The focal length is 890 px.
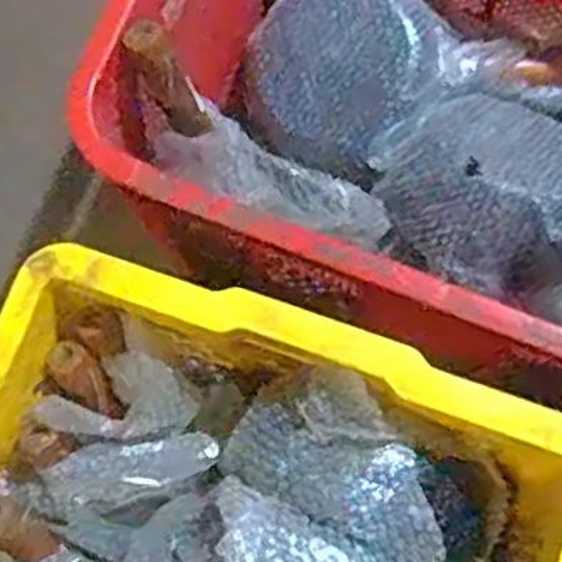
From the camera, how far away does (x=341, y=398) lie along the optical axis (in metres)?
0.503

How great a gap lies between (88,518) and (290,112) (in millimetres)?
382

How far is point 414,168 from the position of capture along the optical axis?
69.2 centimetres

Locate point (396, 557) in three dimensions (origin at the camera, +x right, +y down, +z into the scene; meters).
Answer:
(0.063, 0.152, 0.480)

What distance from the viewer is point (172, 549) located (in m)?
0.534

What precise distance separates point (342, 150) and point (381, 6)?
0.117 metres

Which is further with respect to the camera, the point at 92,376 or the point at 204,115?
the point at 204,115

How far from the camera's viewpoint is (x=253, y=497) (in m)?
0.496

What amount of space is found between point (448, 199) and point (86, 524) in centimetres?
35.1

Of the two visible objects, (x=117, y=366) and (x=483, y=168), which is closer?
(x=117, y=366)

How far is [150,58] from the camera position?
57.2 cm

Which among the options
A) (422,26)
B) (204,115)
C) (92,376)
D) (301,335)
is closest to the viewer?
(301,335)

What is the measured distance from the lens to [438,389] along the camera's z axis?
0.472 metres

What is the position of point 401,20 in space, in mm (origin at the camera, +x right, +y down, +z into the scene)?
(97, -208, 722)

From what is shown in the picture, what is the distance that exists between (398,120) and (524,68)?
0.126m

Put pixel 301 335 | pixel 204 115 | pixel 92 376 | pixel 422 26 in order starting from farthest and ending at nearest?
pixel 422 26 > pixel 204 115 > pixel 92 376 > pixel 301 335

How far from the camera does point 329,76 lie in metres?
0.744

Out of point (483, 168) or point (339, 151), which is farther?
point (339, 151)

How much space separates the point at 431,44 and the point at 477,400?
37.3 cm

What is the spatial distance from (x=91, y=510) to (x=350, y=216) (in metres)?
0.290

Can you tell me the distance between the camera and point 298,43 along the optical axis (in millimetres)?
756

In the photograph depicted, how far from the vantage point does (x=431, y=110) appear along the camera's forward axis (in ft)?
2.370

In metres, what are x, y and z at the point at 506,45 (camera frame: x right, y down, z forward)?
(0.191, -0.199, 0.763)
